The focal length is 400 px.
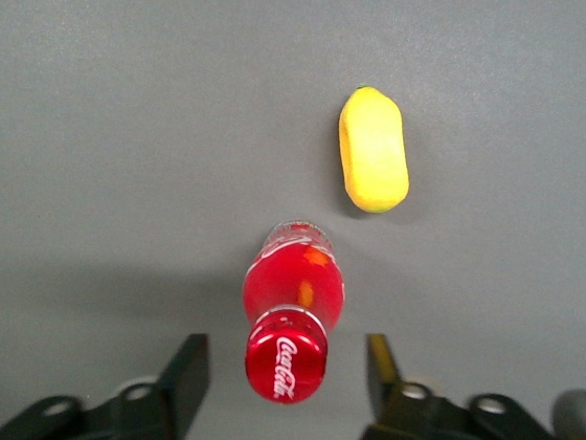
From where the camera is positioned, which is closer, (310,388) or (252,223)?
(310,388)

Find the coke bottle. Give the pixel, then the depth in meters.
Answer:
(290, 307), 0.144 meters

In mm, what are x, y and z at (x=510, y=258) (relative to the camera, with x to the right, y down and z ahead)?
(171, 30, 310)

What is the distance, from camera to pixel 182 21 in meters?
0.29

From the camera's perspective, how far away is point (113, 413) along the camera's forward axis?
101 millimetres

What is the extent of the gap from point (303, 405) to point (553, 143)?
284mm

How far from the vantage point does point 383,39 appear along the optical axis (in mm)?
290

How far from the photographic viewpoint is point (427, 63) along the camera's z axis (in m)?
0.29

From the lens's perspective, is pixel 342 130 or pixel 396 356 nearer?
pixel 342 130

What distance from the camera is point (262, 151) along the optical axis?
30.2cm

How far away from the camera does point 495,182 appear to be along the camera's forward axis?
302 millimetres

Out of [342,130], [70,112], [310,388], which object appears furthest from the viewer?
[70,112]

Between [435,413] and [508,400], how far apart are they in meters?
0.02

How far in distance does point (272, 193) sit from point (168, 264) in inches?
3.83

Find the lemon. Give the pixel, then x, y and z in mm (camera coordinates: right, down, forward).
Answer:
(374, 150), at (51, -44, 252)

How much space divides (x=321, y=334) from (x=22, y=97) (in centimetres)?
29.4

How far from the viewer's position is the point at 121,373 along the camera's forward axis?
32.7 centimetres

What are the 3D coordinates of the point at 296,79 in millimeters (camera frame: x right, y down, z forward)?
(3, -104, 295)

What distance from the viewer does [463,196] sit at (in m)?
0.30
